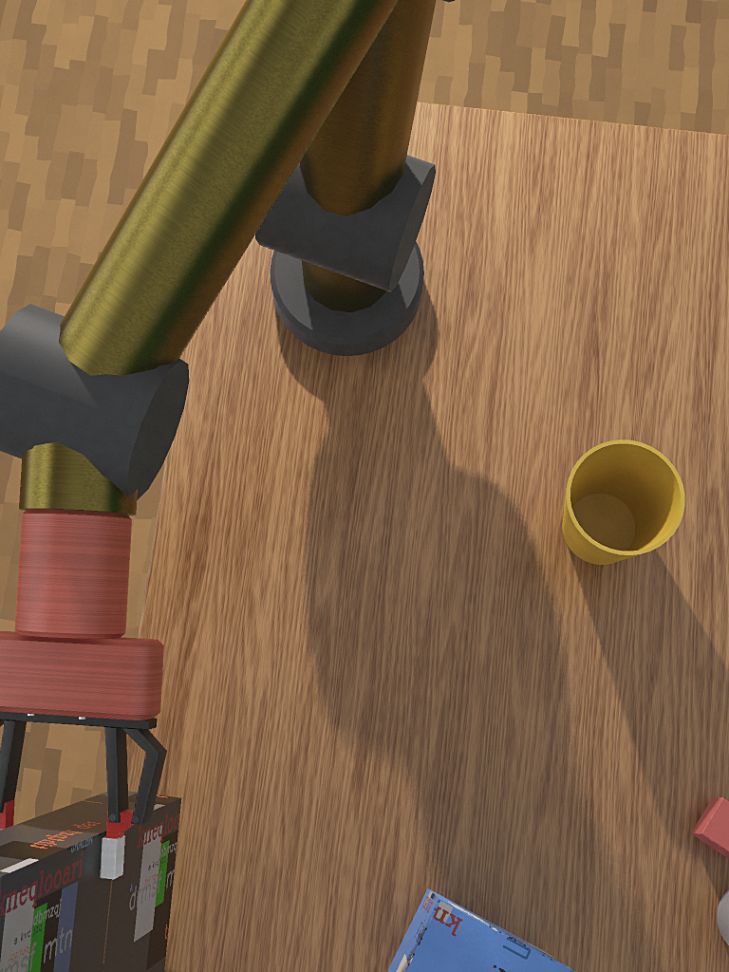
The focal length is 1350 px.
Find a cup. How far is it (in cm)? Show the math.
Location: (621, 502)
Edge pixels: (563, 517), (680, 480)
Size in the image = √((680 - 563)² + (517 - 480)²) = 123 px
Physical size ≈ 9.0 cm
Distance = focal length · physical size / size in the image = 1350 · 9.0 / 123 = 98.8 cm
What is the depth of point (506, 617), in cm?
106.4
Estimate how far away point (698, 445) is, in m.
1.100
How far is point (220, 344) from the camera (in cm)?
111.8
